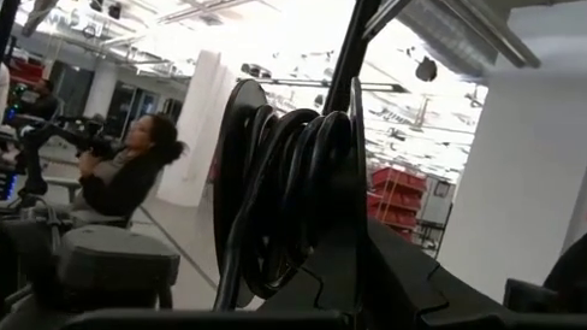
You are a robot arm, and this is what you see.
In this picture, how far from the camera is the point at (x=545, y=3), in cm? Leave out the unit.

326.8

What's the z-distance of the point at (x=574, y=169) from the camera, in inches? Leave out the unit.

115.3

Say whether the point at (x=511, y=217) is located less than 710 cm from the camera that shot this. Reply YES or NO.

YES

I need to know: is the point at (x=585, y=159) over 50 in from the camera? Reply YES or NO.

YES

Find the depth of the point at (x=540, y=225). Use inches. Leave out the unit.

119.4

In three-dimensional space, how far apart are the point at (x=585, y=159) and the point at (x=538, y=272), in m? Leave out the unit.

0.965

